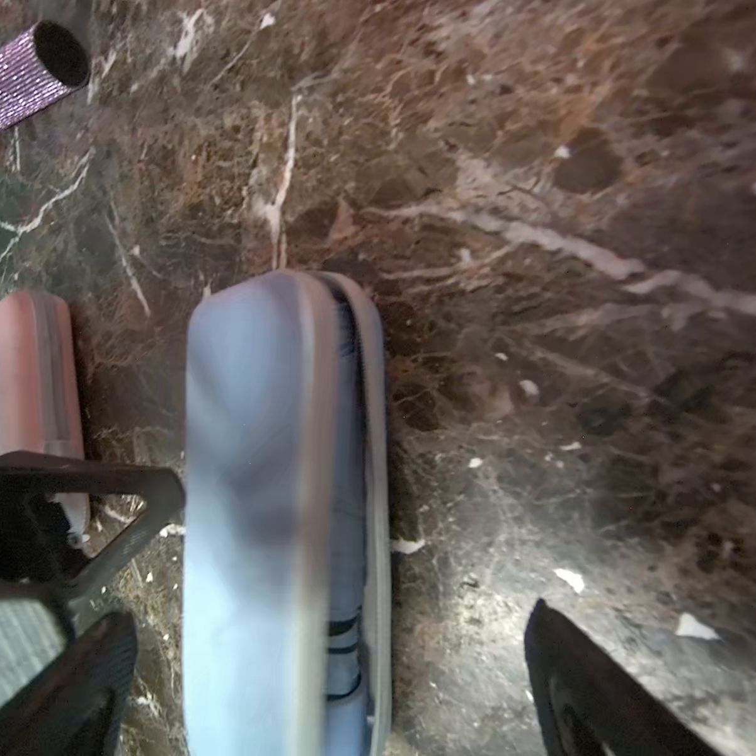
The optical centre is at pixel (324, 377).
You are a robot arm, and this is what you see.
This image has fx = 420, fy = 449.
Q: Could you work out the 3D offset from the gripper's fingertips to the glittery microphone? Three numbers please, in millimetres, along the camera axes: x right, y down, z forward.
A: (-195, -250, 189)
